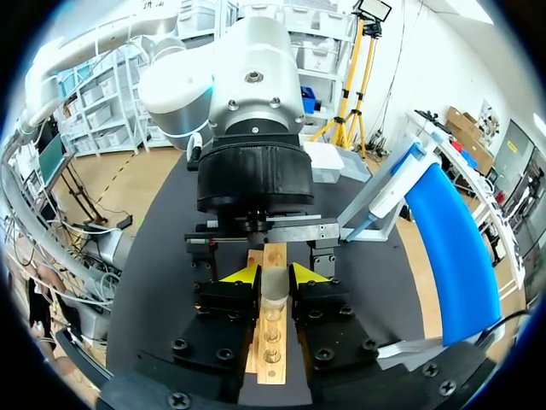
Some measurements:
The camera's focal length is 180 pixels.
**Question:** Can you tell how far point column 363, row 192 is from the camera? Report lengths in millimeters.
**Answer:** About 299 mm.

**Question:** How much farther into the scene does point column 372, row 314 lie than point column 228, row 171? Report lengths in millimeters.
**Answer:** 191 mm behind.

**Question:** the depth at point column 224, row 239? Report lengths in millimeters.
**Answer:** 146 mm, roughly.

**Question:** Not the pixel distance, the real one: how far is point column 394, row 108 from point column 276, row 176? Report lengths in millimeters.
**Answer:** Somewhere around 2738 mm.

